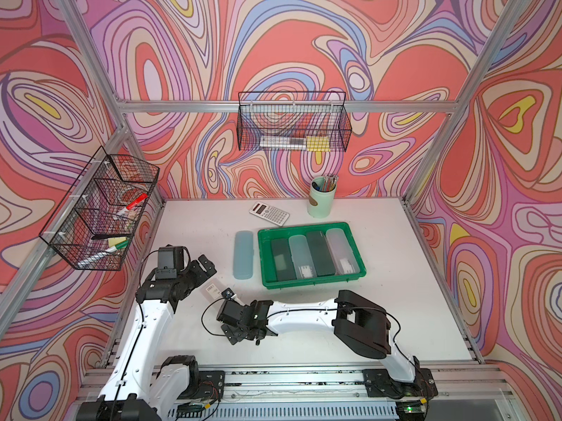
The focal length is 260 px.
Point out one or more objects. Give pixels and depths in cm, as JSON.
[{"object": "aluminium base rail", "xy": [277, 397], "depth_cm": 73.4}, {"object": "pens in cup", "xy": [329, 181], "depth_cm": 106.2}, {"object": "white calculator", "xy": [276, 216], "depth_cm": 115.0}, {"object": "pale green pen cup", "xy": [320, 204], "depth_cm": 109.9}, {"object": "clear box in basket", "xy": [269, 142], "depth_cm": 83.2}]
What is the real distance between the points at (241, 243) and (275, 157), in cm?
39.2
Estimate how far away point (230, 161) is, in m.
1.117
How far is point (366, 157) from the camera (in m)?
1.109
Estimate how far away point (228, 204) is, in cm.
125.9
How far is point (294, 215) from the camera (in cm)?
116.9
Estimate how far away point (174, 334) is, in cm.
85.3
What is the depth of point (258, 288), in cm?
92.9
